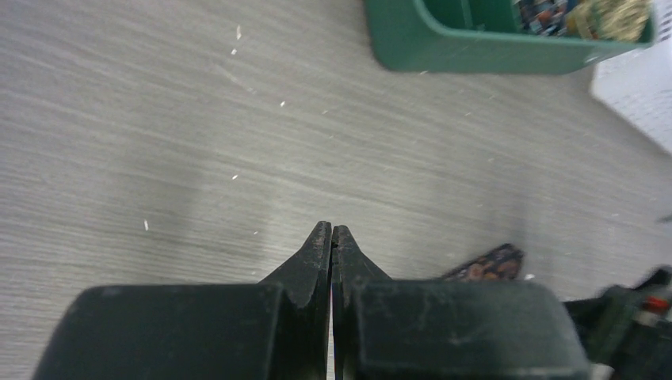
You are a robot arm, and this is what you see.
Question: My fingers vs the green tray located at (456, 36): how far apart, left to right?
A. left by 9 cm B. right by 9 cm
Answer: B. right by 9 cm

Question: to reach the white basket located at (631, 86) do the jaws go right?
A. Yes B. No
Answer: A. Yes

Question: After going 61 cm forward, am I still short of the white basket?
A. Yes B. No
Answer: B. No

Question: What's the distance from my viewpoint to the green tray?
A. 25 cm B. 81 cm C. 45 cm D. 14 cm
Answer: A. 25 cm

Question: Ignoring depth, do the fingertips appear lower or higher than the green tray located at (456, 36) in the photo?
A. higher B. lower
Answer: B. lower

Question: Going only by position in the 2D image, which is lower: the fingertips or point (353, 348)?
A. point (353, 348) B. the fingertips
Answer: A. point (353, 348)

